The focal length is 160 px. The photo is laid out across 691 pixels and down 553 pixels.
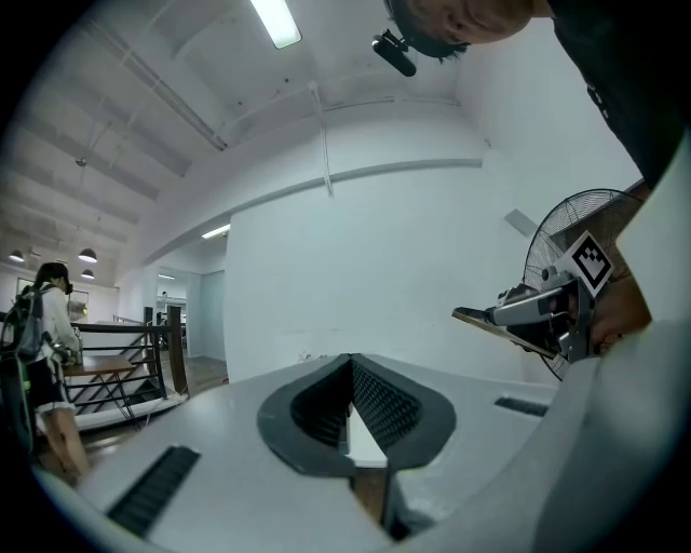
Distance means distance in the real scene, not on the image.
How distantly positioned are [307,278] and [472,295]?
108.2 cm

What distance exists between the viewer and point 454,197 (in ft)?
3.25

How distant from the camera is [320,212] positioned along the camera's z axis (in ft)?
3.89

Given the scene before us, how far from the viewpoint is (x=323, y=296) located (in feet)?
3.45

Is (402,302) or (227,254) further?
(227,254)

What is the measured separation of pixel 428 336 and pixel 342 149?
156.9 cm

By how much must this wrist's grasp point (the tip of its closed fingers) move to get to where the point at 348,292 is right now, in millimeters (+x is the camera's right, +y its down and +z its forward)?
(8, 59, 914)

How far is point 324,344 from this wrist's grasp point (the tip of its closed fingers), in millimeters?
975

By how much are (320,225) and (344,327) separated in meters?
0.74

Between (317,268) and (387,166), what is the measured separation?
940mm

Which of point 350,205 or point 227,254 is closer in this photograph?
point 350,205

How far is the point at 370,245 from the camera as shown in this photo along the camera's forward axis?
1.05 meters

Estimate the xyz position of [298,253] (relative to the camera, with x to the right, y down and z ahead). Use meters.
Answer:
(-0.343, -0.155, 1.156)

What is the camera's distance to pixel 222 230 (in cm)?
306.4

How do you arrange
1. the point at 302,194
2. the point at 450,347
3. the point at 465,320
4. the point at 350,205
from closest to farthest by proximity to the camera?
the point at 465,320
the point at 450,347
the point at 350,205
the point at 302,194

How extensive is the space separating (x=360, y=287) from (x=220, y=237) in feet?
15.78

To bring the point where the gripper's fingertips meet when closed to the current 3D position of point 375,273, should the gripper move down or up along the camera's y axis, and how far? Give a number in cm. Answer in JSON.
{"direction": "up", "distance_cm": 5.8}

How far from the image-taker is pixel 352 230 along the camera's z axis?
3.605ft

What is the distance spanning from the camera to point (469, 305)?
849mm

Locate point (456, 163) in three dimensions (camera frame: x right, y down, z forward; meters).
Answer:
(0.889, -0.894, 1.011)

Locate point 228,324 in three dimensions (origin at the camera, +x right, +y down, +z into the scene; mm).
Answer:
(-1005, 431, 1190)

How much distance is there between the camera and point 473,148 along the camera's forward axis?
0.96m

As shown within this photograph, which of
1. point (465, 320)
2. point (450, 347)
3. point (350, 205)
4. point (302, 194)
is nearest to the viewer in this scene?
point (465, 320)

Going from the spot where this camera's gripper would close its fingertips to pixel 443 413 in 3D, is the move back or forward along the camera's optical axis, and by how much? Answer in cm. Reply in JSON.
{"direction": "back", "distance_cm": 6.9}

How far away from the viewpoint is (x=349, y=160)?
1163mm

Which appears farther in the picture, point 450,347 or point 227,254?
point 227,254

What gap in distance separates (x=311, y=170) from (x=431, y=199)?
3.221 ft
